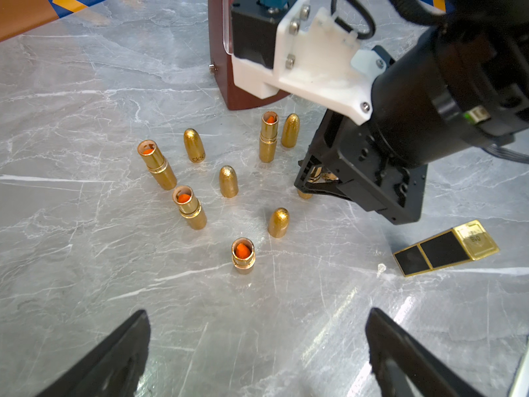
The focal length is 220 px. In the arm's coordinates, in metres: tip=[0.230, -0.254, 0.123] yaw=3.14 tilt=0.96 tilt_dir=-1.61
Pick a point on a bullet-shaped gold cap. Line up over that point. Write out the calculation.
Bullet-shaped gold cap: pixel (194, 148)
Spot straight below the gripper: (253, 320)
Offset right in the picture ≈ -0.065 m
Offset up in the picture ≈ 0.154 m
Picture right, in the arm's axes = (cos(yaw), sin(yaw)) = (cos(3.14), sin(3.14)) = (-1.000, 0.002)
Picture up, in the arm's axes = (-sin(yaw), cos(yaw)) = (-0.002, -1.000)
Move = offset right · picture right + offset up · picture up = -0.065 · (-1.000, 0.002) + 0.154 · (-0.002, -1.000) = (0.065, -0.154) m
Target = tip + move = (0.230, -0.254) + (0.065, -0.154) = (0.295, -0.408) m
Length of the move = √(0.065² + (-0.154)²) = 0.167 m
Lined up to begin with (within 0.02 m)? 0.167 ≥ 0.02, so no
